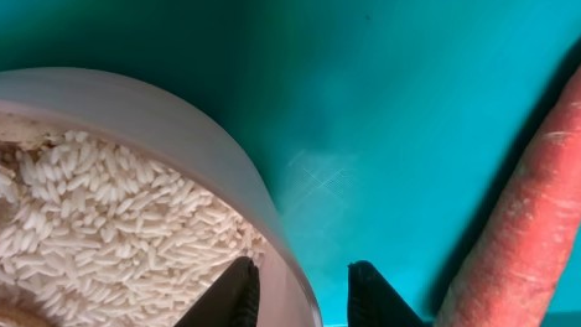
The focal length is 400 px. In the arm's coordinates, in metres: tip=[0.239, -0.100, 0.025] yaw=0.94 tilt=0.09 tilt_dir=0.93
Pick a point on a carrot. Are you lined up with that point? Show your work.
Carrot: pixel (503, 286)
Spot straight below the gripper: (291, 196)
Error right in the image: about 0.062 m
Error up in the image: about -0.020 m
Image right, in the arm's axes = (cos(yaw), sin(yaw)) = (cos(0.94), sin(0.94)) = (0.590, 0.808)
Image up, in the arm's axes = (-sin(yaw), cos(yaw)) = (-0.808, 0.590)
Move = error right * image right + error up * image up = 0.062 * (0.590, 0.808) + (-0.020) * (-0.808, 0.590) = (0.053, 0.038) m
Target = tip + move = (0.239, -0.100) + (0.053, 0.038) = (0.292, -0.062) m
Length of the move = sqrt(0.053^2 + 0.038^2) = 0.065 m
Lined up (within 0.02 m)? 0.065 >= 0.02, so no
